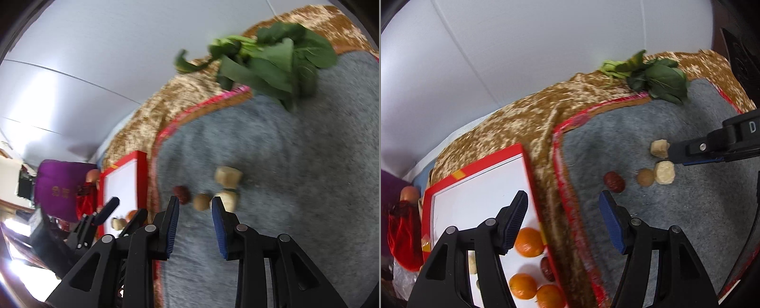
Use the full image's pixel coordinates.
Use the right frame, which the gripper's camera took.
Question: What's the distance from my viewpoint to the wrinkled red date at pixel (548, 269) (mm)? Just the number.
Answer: 118

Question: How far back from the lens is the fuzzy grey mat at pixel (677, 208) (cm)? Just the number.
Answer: 12.4

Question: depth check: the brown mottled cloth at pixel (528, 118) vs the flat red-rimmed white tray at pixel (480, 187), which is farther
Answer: brown mottled cloth

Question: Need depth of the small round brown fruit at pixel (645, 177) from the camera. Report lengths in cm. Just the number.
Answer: 14.3

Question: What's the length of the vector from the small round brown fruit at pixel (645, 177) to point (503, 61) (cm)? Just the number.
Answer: 30.9

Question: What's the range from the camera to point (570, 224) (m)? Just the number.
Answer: 0.147

